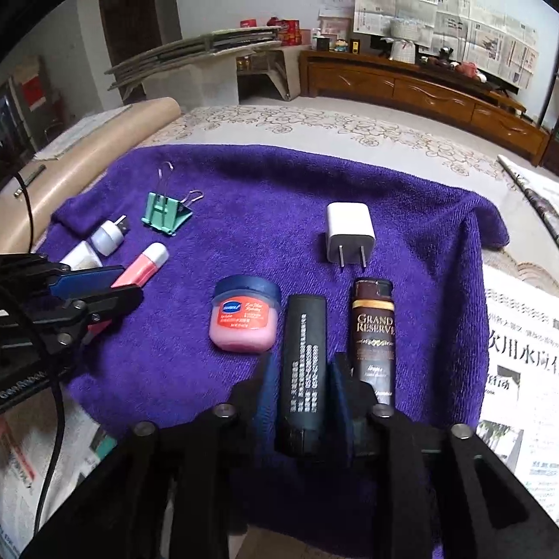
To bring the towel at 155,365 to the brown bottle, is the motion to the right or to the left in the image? Right
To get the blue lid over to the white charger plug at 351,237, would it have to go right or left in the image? Right
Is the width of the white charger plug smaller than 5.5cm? Yes
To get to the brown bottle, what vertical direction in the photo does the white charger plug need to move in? Down
